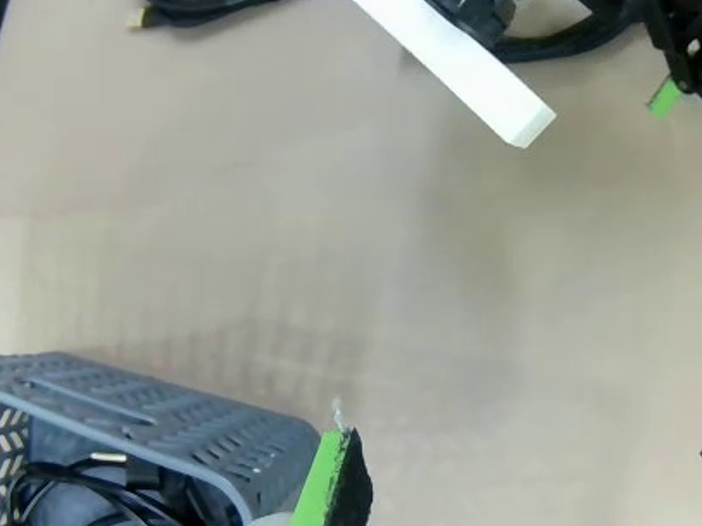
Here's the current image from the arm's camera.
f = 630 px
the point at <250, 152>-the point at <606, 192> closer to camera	the point at <606, 192>
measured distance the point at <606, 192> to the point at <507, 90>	180 millimetres
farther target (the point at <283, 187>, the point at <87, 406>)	the point at <283, 187>
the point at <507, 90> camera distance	145 millimetres
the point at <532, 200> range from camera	309 millimetres
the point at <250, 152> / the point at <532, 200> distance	156 millimetres
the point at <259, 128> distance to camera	345 millimetres
